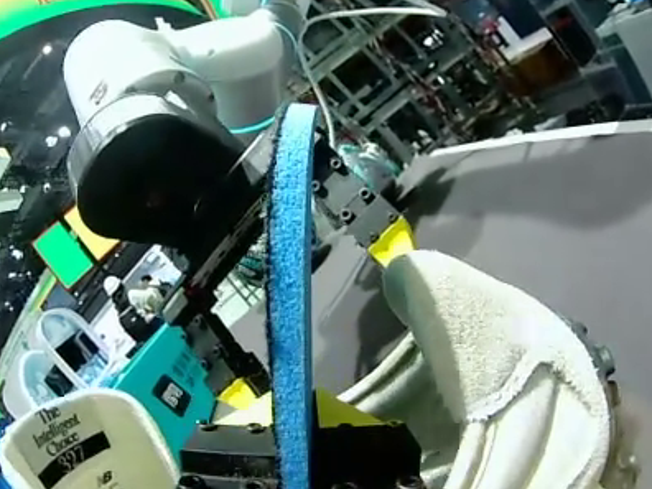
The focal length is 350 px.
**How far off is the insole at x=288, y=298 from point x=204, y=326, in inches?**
Around 5.0 in.

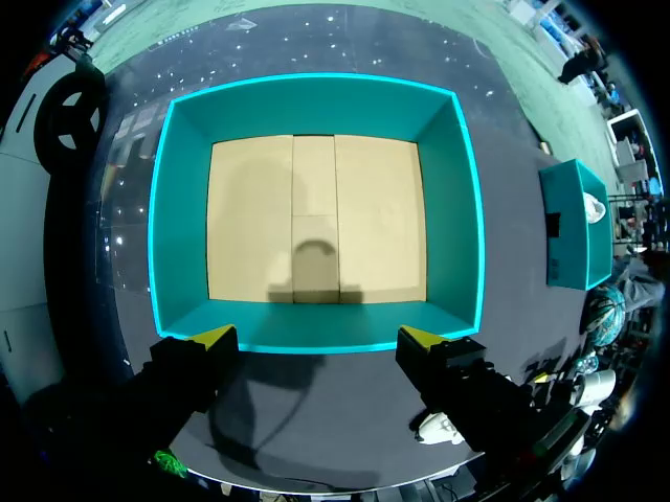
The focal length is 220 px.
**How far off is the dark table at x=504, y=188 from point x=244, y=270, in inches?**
Around 20.6 in.

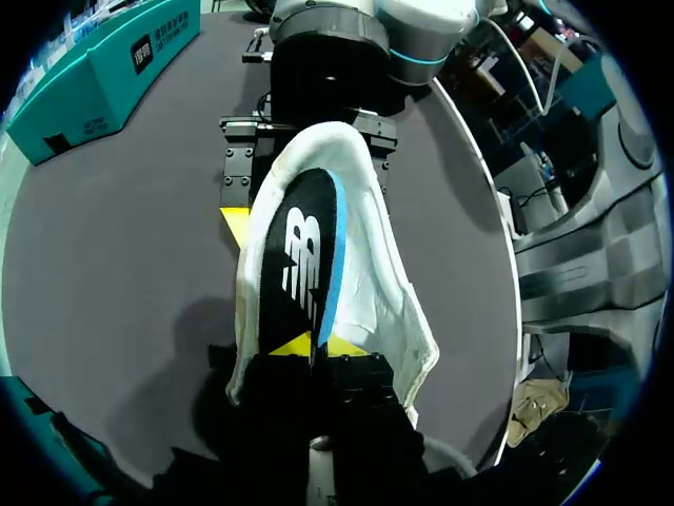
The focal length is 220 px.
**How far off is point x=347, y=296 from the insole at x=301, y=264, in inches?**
Around 1.8 in.

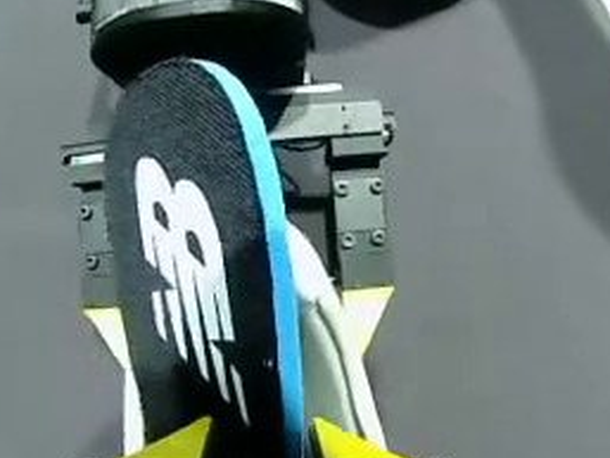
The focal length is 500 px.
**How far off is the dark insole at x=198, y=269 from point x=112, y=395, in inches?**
Around 5.8 in.

